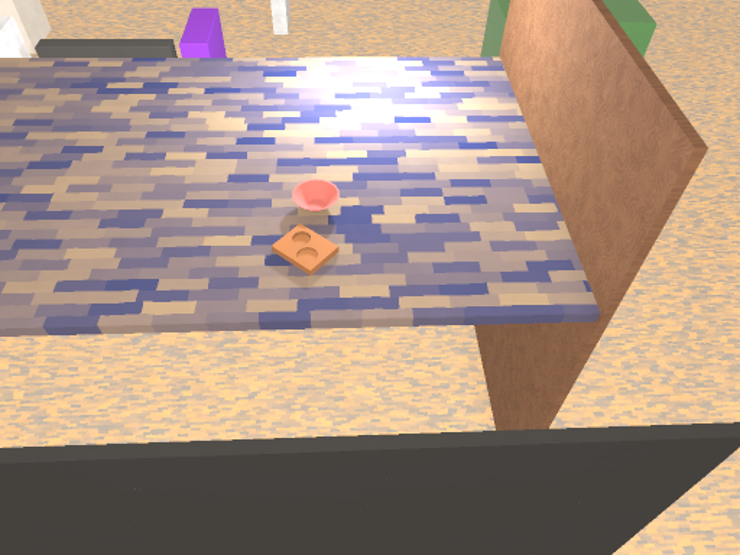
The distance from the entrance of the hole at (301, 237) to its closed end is 0.4 inches.
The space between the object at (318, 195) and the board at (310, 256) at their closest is 1.3 inches.
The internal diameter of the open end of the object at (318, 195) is 3.8 inches.
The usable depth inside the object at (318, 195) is 1.2 inches.
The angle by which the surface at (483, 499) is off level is 90 degrees.
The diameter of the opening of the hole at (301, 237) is 1.5 inches.
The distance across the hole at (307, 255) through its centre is 1.7 inches.
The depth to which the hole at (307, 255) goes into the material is 0.2 inches.
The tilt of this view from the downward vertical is 41 degrees.
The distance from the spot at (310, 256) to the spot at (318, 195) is 7.5 inches.
